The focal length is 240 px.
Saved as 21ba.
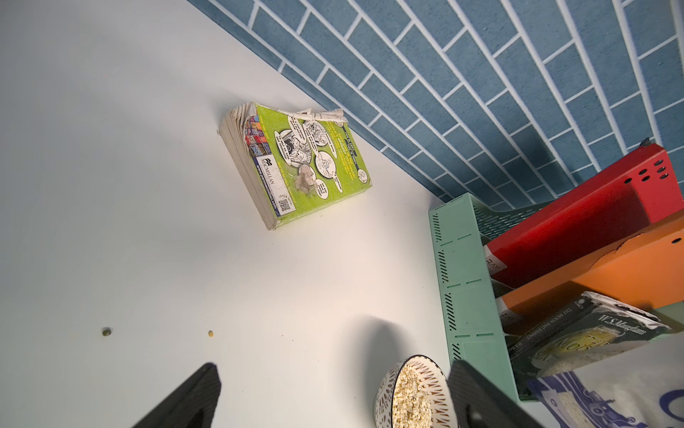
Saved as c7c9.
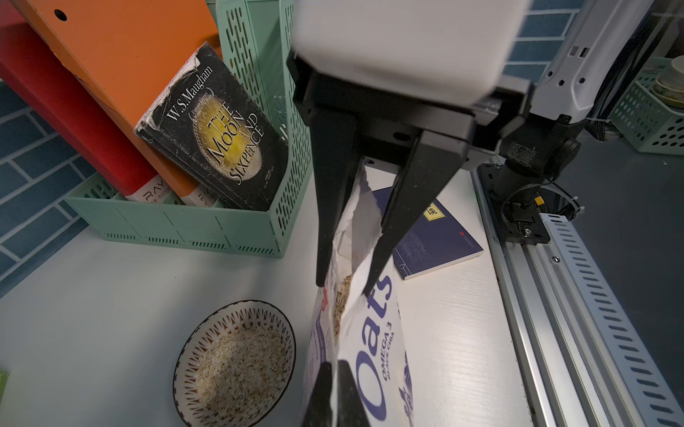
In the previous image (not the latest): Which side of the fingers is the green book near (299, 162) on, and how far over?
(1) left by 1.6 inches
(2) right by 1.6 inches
(1)
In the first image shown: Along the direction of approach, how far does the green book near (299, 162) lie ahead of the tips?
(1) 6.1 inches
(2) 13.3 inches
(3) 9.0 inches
(3)
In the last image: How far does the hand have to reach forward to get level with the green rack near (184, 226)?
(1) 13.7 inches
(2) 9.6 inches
(2)
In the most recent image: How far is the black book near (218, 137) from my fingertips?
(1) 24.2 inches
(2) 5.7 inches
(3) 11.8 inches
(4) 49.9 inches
(3)
